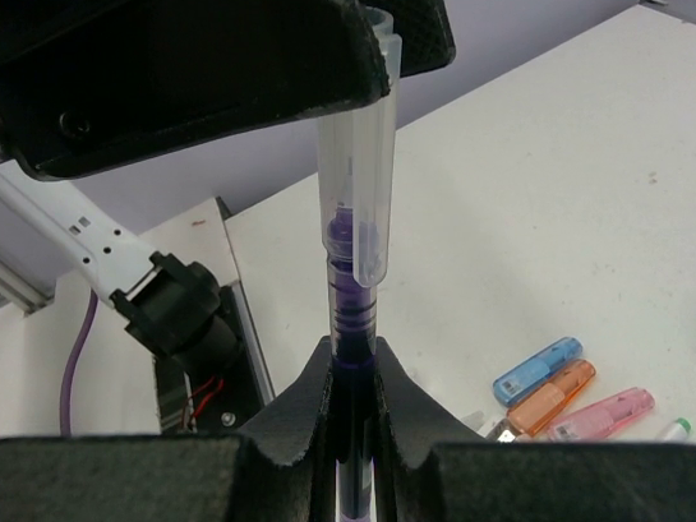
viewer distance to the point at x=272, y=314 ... 580 millimeters
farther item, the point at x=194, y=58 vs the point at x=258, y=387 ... the point at x=258, y=387
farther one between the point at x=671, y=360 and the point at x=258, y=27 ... the point at x=671, y=360
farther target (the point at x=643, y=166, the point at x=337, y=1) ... the point at x=643, y=166
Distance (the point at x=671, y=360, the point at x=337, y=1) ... 444 millimeters
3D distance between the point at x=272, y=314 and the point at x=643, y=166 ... 444 millimeters
